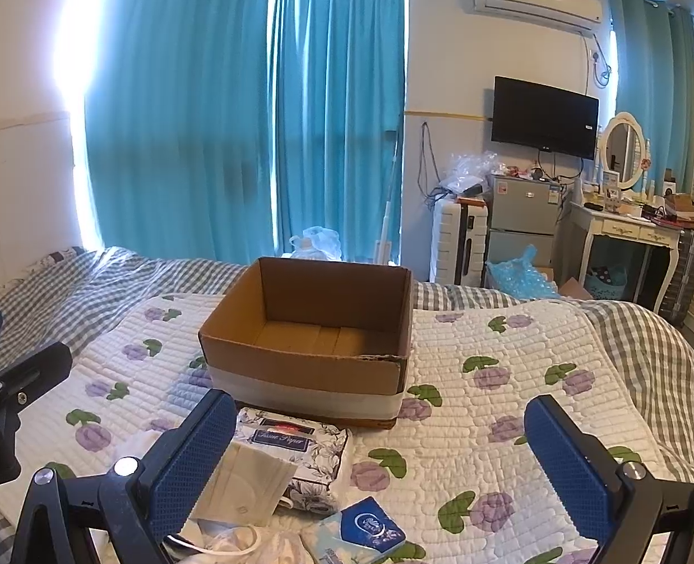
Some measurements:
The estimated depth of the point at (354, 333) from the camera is 50.6 cm.
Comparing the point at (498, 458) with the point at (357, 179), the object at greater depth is the point at (357, 179).
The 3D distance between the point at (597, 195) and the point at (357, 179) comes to 158.7 cm.
